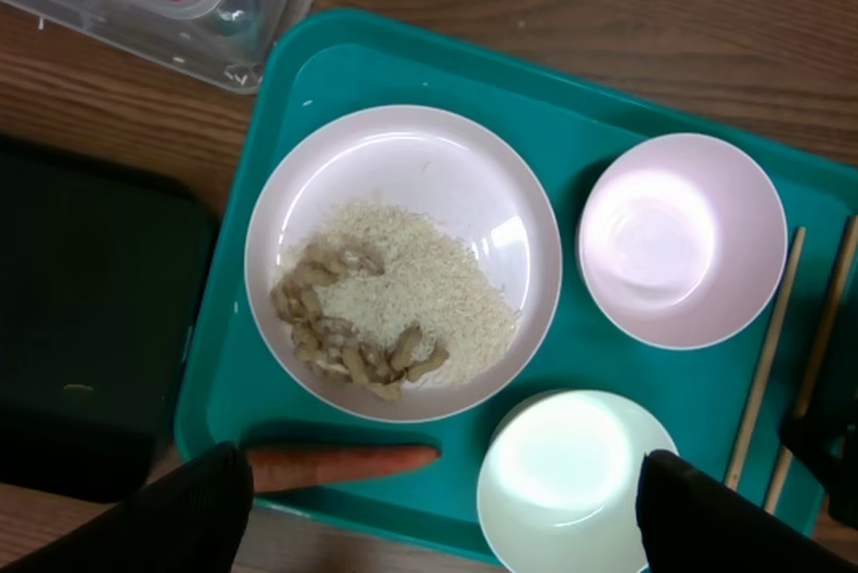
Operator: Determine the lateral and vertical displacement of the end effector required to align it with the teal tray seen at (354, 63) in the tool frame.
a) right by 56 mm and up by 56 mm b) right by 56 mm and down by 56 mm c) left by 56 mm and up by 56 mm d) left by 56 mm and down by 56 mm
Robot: c) left by 56 mm and up by 56 mm
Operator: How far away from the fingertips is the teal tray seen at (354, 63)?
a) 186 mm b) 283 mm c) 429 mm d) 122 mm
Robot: b) 283 mm
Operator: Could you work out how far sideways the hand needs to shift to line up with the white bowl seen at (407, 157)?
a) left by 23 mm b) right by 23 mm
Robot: a) left by 23 mm
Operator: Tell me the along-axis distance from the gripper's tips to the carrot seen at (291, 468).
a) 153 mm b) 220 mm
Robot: a) 153 mm
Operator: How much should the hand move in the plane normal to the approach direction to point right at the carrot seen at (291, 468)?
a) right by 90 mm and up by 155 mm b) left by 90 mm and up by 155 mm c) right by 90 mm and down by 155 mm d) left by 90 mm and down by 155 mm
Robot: d) left by 90 mm and down by 155 mm
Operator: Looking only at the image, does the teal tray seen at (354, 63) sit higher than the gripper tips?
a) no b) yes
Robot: b) yes
